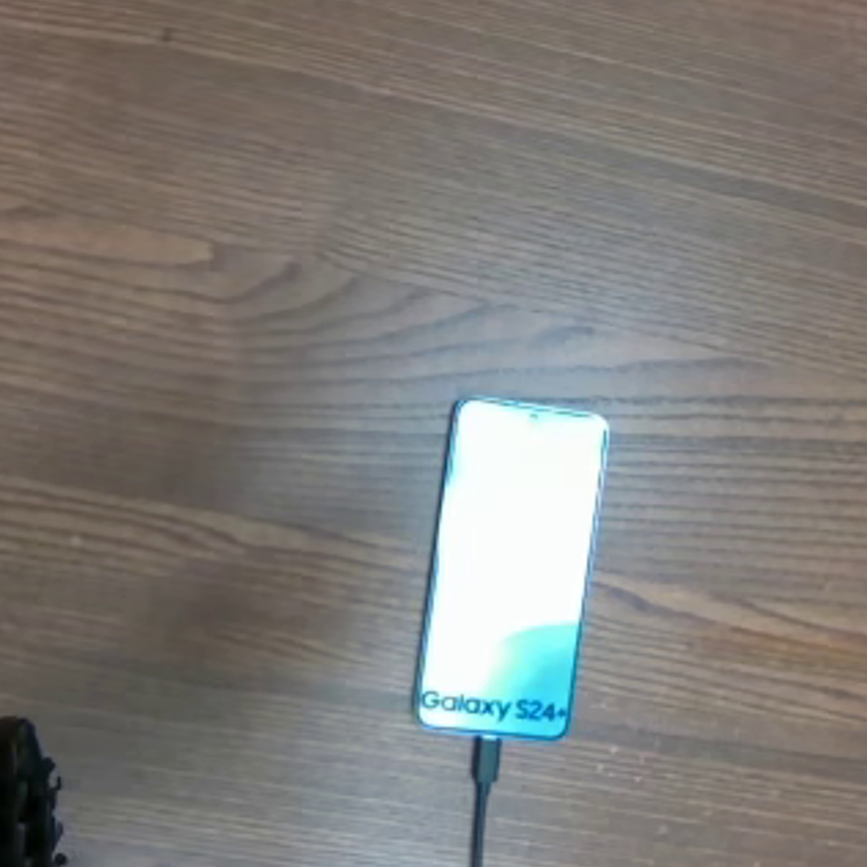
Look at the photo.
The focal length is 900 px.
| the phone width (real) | 0.07 meters. |
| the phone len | 0.16 meters. |
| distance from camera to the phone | 0.43 meters. |
